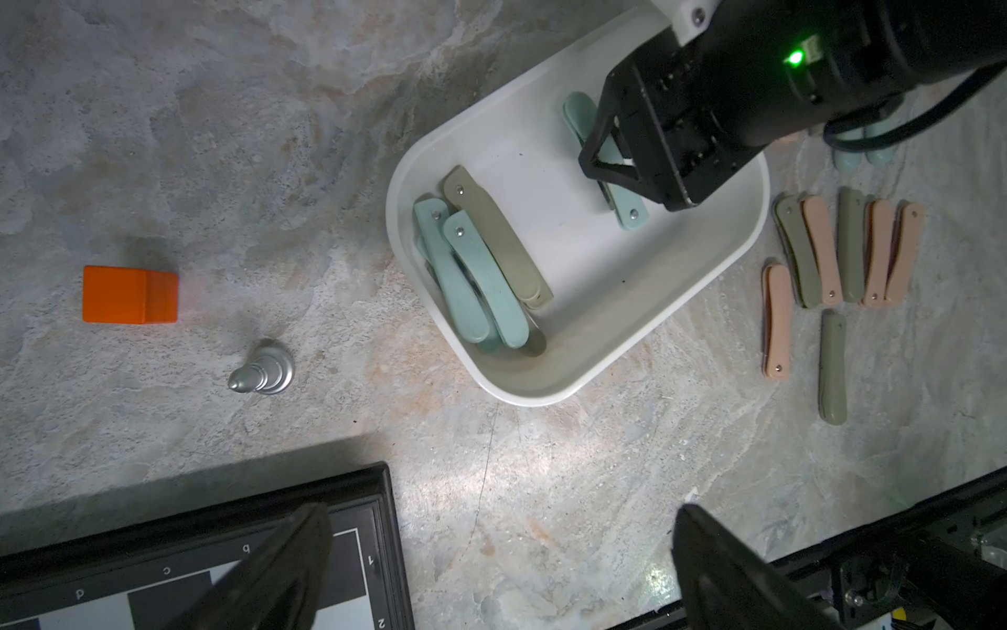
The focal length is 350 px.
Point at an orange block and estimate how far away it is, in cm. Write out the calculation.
Pixel: (127, 296)
Opposite edges: (129, 323), (131, 268)
Apparent span = sqrt((131 - 129)^2 + (323 - 268)^2) = 55 px
True span: about 2.8 cm
Distance from the camera = focal length * true span / apparent span = 350 * 2.8 / 55 = 17.8 cm
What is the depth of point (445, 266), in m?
0.24
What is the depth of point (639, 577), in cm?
30.4
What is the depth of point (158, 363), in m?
0.22
